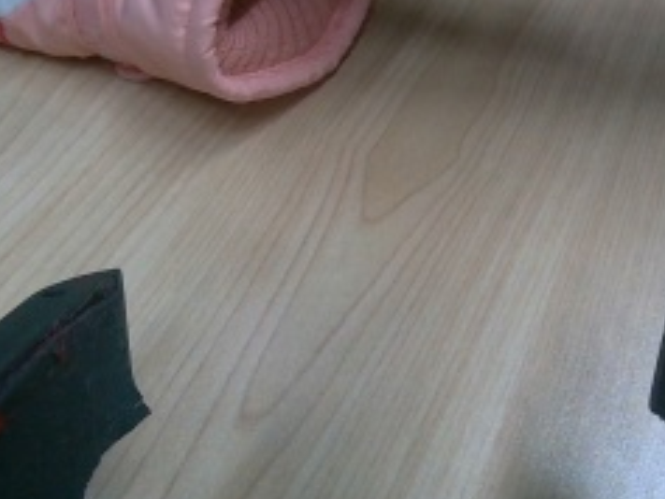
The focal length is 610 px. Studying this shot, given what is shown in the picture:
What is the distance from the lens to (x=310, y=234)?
0.155m

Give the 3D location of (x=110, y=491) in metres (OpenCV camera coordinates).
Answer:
(-0.043, 0.048, 0.117)

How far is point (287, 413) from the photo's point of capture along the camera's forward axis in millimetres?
125

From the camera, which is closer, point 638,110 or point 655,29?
point 638,110

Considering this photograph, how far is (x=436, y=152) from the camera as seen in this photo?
0.170m

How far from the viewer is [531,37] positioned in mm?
200

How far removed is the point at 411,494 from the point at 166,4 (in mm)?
132

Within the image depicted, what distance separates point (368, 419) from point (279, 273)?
0.043m

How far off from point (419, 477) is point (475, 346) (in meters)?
0.032

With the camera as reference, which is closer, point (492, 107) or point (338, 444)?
point (338, 444)

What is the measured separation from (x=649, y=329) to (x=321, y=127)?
102mm

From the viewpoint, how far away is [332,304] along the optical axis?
0.463ft

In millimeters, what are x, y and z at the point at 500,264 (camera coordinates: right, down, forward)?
(40, 4, 146)

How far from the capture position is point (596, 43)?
0.647 feet

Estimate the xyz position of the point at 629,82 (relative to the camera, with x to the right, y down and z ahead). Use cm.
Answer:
(8.9, -5.0, 18.4)

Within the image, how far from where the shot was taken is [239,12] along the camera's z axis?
177 mm

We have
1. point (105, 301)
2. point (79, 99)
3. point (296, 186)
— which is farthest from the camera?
point (79, 99)

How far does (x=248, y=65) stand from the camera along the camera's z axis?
173 mm

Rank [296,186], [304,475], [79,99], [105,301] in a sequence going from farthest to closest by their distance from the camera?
[79,99]
[296,186]
[304,475]
[105,301]

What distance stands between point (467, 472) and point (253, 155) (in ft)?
0.337

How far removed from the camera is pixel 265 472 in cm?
11.8

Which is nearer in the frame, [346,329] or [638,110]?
[346,329]

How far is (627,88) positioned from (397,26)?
0.076 m
